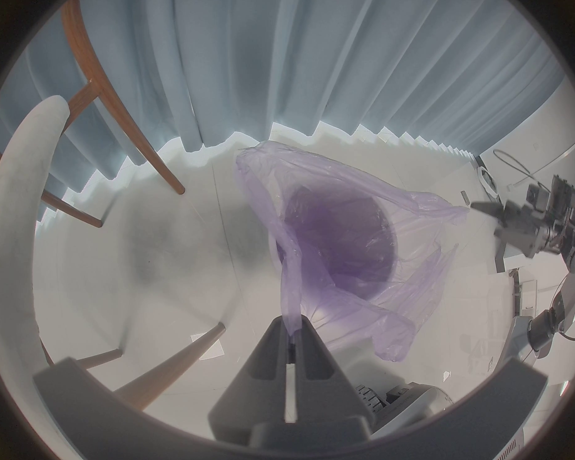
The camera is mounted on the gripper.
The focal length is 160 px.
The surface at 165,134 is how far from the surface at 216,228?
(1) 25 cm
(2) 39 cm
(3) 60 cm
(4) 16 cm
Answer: (2)
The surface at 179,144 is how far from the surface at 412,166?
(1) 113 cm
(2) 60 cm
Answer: (1)
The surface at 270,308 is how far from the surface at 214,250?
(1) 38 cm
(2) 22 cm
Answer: (2)
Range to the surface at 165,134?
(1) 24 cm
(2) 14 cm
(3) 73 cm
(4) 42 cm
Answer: (4)
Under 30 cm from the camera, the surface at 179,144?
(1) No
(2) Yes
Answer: (1)
